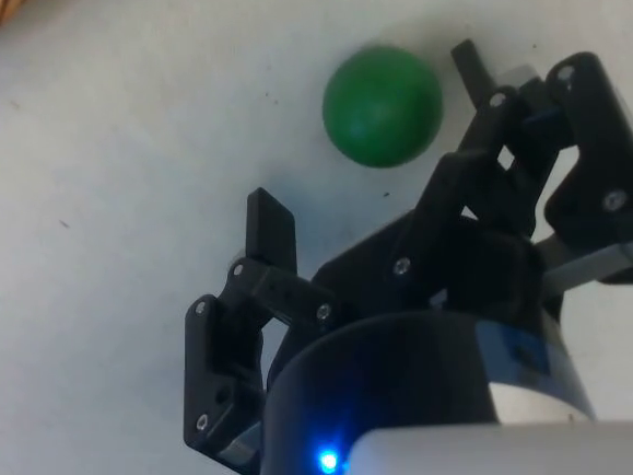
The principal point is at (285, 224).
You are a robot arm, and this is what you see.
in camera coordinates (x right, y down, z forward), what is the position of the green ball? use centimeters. [3.4, -4.0, 22.7]
